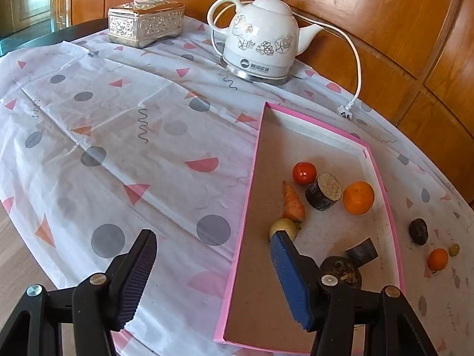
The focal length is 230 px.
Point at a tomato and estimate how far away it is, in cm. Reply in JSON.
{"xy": [303, 173], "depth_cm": 23.8}
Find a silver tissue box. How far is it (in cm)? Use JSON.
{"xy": [146, 20], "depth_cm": 41.1}
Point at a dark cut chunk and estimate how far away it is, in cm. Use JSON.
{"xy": [324, 191], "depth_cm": 21.9}
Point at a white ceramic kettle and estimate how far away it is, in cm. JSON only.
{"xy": [261, 37], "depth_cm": 35.5}
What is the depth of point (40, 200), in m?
0.187
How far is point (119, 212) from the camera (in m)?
0.191
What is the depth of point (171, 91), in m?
0.331
